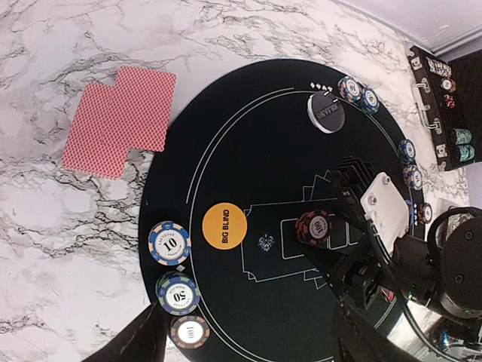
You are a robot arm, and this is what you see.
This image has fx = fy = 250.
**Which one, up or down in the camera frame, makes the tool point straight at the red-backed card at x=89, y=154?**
It's up.

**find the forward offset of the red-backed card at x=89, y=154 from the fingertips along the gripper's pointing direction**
Roughly 13.9 centimetres ahead of the tips.

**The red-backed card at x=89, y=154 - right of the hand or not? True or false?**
false

